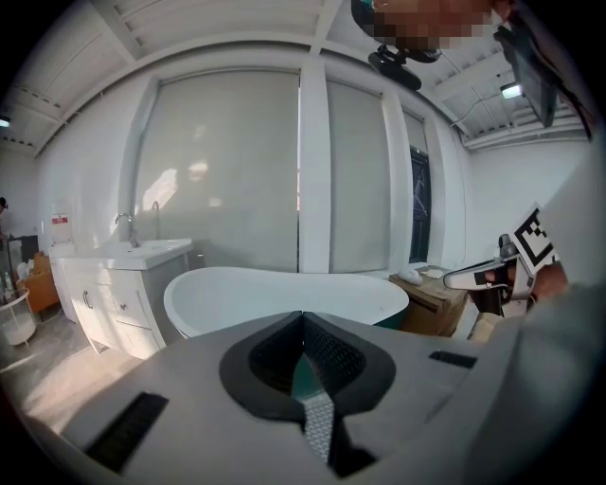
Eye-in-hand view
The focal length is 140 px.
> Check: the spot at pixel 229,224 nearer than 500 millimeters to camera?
No
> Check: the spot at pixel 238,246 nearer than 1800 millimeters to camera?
Yes
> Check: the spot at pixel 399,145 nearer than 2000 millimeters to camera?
Yes
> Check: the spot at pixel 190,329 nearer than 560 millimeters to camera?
Yes
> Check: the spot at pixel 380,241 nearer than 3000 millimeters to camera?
Yes
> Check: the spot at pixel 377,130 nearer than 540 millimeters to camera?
No
